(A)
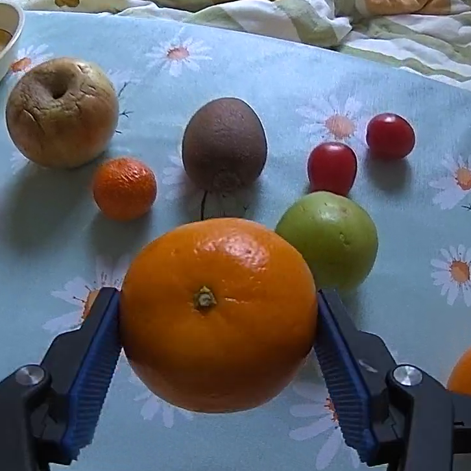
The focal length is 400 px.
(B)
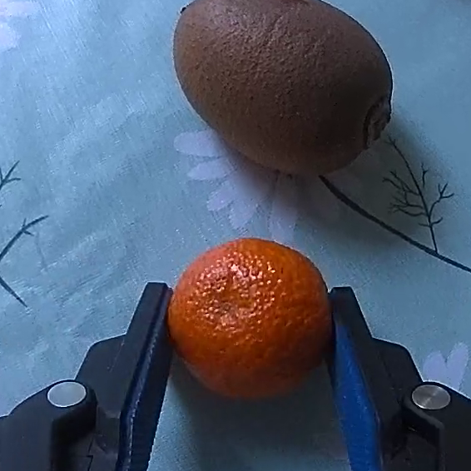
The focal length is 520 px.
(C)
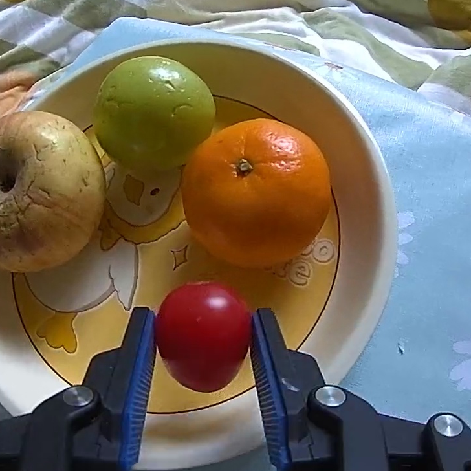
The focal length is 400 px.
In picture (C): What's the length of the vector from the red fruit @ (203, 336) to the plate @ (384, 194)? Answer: 0.087 metres
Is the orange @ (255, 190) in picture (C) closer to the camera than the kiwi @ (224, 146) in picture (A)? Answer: yes
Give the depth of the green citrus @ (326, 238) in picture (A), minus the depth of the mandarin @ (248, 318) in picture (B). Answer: 0.072 metres
